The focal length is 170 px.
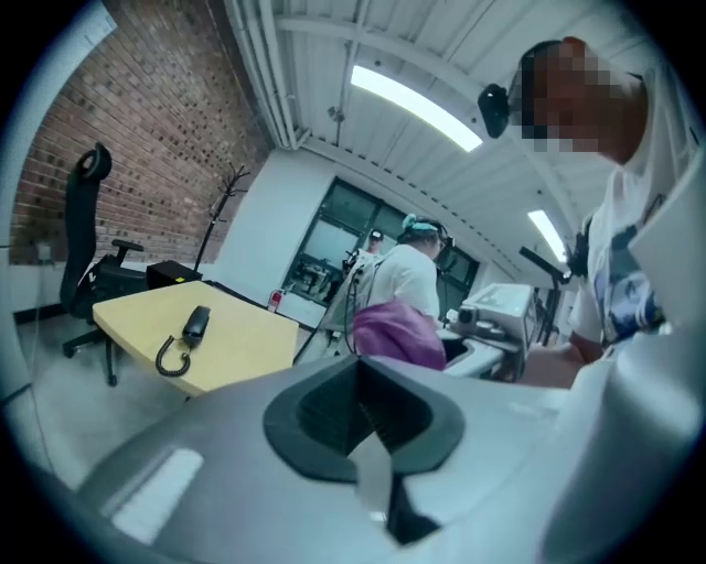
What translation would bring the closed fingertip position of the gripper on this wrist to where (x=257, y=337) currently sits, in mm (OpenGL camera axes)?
(-345, -158, -402)

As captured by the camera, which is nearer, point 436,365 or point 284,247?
point 436,365

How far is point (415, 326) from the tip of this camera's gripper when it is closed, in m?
0.05

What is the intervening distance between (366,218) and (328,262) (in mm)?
1014

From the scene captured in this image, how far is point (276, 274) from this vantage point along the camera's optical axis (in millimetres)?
2408

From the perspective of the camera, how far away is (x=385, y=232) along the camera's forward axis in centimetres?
288.0

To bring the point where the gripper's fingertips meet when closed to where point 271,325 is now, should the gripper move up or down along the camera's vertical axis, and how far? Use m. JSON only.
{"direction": "down", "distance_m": 0.158}

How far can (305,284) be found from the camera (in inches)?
104.75

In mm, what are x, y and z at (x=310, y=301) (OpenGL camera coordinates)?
(-710, -392, -2597)

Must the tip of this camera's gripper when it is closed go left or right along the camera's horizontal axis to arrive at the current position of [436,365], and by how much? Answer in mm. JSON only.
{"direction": "right", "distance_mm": 57}

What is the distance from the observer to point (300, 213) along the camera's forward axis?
237.2 centimetres

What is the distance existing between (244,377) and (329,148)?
2.92 m

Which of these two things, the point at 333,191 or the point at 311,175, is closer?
the point at 311,175

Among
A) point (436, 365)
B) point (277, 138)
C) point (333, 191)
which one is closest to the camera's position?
point (436, 365)

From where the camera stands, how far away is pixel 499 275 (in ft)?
9.91

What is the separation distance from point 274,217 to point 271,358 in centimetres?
238.7

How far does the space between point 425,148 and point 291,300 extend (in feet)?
9.12

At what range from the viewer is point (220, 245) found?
2.09m

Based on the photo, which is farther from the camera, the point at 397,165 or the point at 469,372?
the point at 397,165

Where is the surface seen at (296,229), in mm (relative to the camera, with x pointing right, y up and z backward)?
(-886, 713, -2387)

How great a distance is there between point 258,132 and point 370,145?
4.949ft

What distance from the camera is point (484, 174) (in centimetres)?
144.5

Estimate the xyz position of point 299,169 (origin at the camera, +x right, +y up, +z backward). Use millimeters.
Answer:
(-870, 1694, -2281)

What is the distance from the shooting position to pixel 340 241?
2742mm

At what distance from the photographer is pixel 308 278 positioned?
2.66 meters

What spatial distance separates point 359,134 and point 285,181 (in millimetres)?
1283

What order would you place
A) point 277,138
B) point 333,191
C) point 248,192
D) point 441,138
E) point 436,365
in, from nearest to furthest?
point 436,365 → point 441,138 → point 277,138 → point 248,192 → point 333,191
